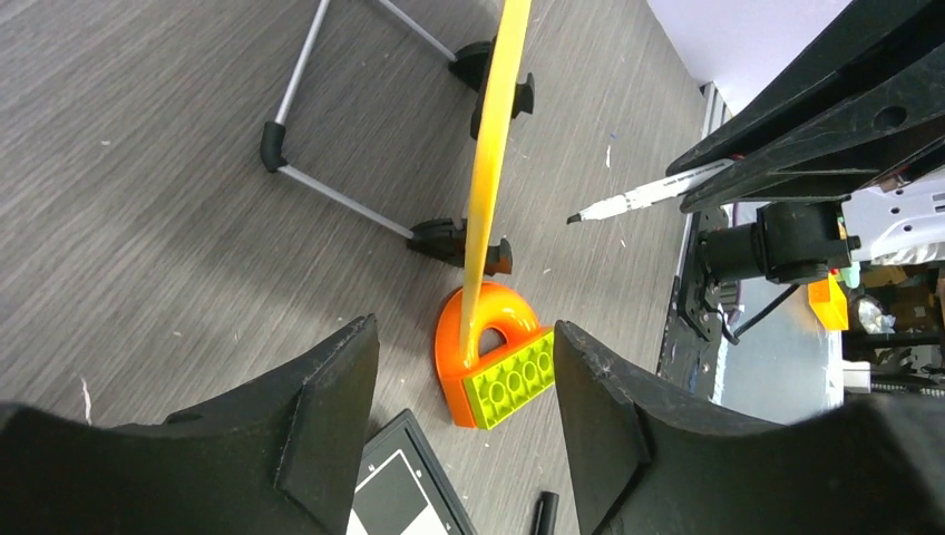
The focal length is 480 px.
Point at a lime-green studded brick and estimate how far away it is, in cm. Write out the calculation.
Location: (506, 385)
Opposite edges: (503, 358), (527, 400)
Apparent span = sqrt((527 - 503)^2 + (400 - 358)^2) = 48 px
True span: about 3.2 cm
Distance = focal length * true span / apparent span = 480 * 3.2 / 48 = 32.0 cm
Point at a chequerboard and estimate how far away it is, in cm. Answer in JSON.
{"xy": [408, 504], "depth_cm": 24.9}
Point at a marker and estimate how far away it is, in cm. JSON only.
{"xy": [661, 190], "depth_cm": 21.6}
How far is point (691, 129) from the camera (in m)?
0.641
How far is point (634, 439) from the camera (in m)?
0.073
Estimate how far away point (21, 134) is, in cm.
19.0
